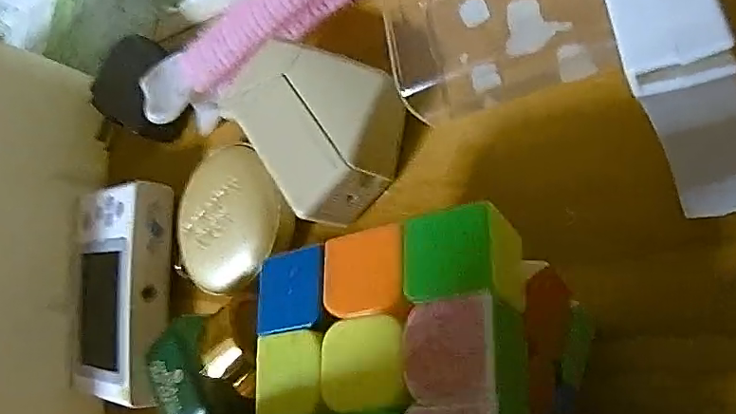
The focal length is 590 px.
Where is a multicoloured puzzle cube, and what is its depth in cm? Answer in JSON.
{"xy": [390, 338], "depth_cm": 10.7}
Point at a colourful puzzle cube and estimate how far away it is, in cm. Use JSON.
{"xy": [458, 252], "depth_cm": 10.5}
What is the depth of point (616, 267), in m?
0.141
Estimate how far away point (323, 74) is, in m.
0.163
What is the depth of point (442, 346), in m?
0.102
